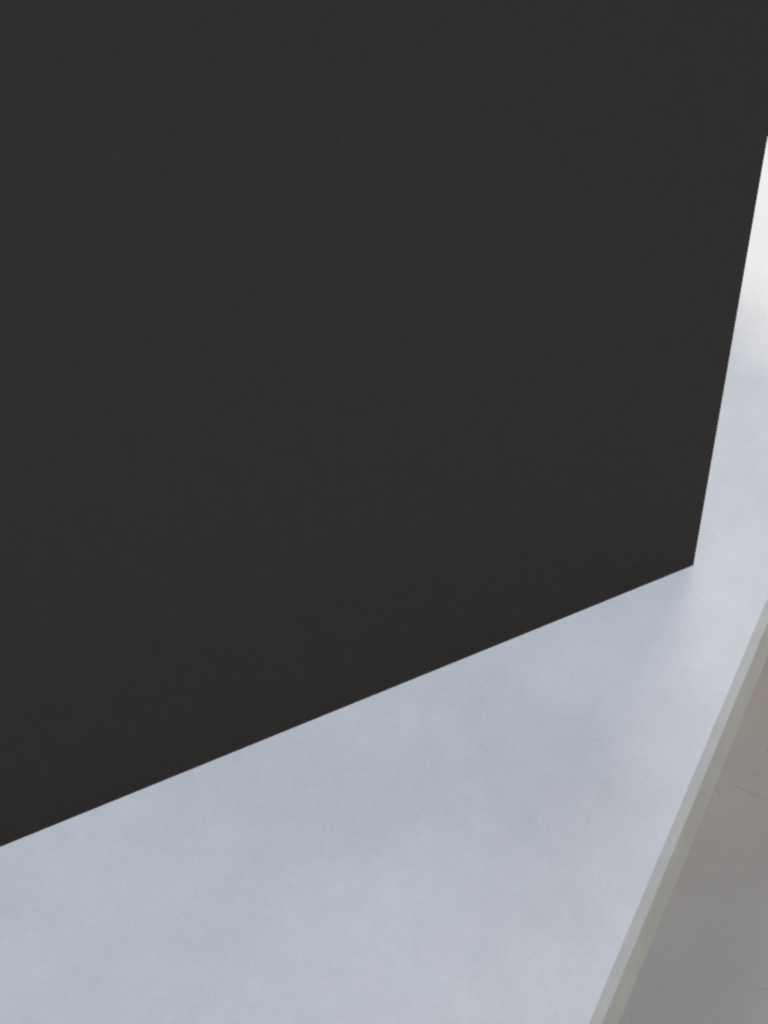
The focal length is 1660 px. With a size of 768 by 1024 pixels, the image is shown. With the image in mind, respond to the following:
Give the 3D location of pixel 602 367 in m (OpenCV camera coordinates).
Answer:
(0.044, -0.029, 0.336)

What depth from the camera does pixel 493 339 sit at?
1.036 feet

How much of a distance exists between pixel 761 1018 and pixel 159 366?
31.79 inches

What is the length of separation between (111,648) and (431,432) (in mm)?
74

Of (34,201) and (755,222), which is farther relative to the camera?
(755,222)

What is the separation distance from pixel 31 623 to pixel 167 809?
62 millimetres

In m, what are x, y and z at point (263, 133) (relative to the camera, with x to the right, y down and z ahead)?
(-0.019, -0.060, 0.262)

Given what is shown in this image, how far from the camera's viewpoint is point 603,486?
0.360 meters

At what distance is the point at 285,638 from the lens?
1.117 ft

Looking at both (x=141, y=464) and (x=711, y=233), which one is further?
(x=711, y=233)

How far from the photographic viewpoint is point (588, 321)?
0.325 m

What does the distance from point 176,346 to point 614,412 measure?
0.107 m

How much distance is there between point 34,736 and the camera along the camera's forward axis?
1.058 ft

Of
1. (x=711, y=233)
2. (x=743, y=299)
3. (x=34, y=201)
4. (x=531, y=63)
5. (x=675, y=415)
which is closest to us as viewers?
(x=34, y=201)

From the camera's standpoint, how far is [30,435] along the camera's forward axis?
0.277 m

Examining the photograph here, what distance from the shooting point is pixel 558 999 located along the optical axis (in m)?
0.312

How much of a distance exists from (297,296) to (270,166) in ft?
0.088

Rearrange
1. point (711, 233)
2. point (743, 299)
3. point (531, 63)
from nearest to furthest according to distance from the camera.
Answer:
point (531, 63) → point (711, 233) → point (743, 299)

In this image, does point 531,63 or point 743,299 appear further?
point 743,299

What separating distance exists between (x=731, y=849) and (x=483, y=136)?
852 millimetres

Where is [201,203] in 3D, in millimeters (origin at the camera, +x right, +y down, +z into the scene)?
(-29, -49, 264)

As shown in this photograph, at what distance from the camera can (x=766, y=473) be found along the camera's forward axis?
0.420 m

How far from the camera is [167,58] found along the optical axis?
0.245m
